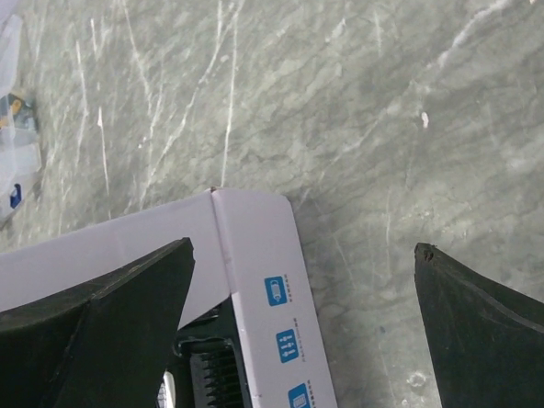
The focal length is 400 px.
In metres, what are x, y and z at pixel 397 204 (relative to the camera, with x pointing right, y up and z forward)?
(0.068, 0.000, 0.211)

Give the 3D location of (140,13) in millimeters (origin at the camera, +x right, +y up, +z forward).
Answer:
(-128, 187, 402)

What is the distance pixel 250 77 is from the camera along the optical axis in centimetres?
29.2

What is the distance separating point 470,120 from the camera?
185 mm

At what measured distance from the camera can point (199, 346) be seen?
219 mm

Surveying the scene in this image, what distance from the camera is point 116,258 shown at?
177mm

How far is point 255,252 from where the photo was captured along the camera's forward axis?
21.8 cm

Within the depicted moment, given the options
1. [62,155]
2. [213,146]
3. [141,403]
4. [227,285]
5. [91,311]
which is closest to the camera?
[91,311]

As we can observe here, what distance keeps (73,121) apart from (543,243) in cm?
49.8

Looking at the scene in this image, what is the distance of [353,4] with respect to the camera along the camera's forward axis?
0.234 m

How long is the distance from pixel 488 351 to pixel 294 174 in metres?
0.191

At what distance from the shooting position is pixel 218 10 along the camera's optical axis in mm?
320

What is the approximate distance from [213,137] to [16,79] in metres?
0.428

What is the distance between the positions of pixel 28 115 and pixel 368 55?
517mm

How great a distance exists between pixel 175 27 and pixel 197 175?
13.8cm

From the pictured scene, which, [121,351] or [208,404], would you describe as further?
[208,404]

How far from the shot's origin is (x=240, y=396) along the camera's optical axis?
0.211 meters

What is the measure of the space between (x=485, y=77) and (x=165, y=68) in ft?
0.915

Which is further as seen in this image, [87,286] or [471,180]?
[471,180]

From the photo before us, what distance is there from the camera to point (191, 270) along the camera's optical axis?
0.505 ft

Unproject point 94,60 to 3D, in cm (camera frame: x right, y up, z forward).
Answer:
(-19.8, 16.2, 46.7)

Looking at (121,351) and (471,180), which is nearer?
(121,351)

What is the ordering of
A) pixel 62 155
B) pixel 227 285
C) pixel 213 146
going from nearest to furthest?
pixel 227 285 < pixel 213 146 < pixel 62 155
